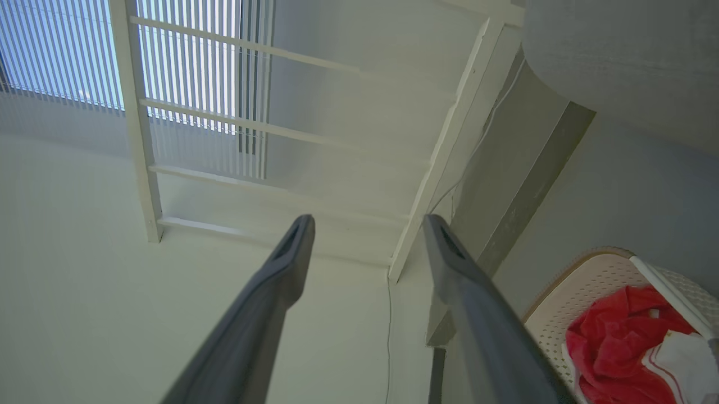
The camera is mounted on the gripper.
Please tell me the depth of the basket seen at (585,292) as seen from the camera. In centimeters, please. Leave out the unit. -> 42.6
What depth does the camera see the garment seen at (618,331) at, in centimeters? Leave out the unit. -> 37.5
How far are pixel (400,203) and the garment seen at (618,331) from each other, in centimeters? Leave out the unit. -> 75.0
